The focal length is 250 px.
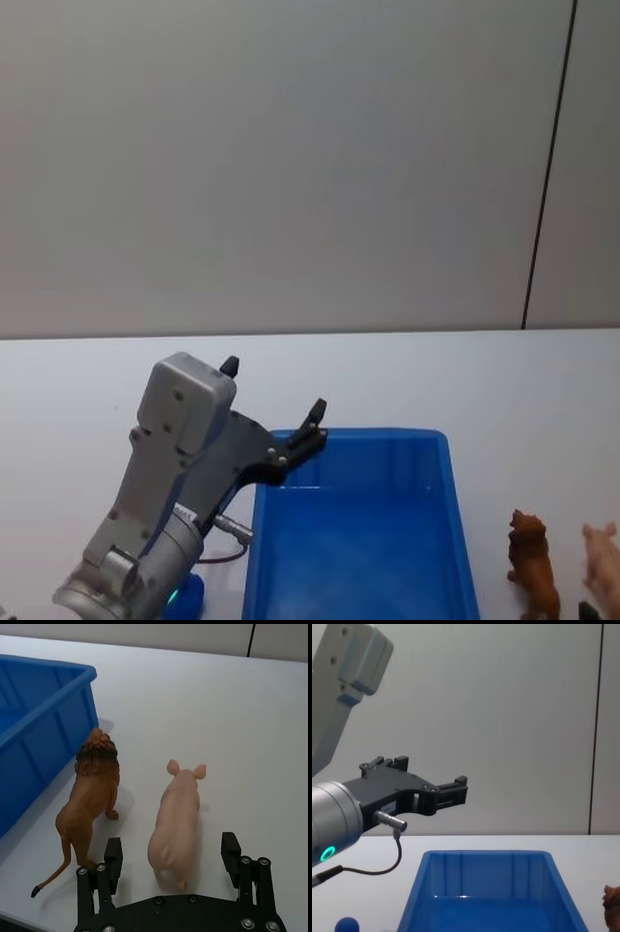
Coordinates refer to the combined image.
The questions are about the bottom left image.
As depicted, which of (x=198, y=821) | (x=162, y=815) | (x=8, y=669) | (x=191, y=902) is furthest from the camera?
(x=8, y=669)

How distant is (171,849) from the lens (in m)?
0.148

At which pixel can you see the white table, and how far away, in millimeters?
(294, 739), 289 millimeters

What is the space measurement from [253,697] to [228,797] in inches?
7.86

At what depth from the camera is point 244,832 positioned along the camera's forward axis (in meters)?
0.207

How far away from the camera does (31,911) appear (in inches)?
6.73

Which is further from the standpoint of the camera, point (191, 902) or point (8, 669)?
point (8, 669)

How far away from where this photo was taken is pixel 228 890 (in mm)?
175

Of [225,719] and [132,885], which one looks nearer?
[132,885]

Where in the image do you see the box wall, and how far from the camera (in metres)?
(44, 727), 0.223 metres

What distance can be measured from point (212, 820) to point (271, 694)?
24.7 cm

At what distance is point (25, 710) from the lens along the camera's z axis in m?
0.345

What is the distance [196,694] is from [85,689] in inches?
6.95

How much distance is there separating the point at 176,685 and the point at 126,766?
0.638ft

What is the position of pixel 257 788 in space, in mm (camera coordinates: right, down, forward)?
(100, 10, 240)

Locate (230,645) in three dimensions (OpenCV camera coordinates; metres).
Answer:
(0.145, -0.250, 0.469)

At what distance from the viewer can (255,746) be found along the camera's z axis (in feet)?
0.935

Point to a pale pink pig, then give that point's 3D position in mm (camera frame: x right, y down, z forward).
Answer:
[177,817], at (16, 25, 162)

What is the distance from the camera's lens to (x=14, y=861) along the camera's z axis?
0.642 ft

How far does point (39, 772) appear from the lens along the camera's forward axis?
0.233m

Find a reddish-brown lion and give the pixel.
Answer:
(91,792)
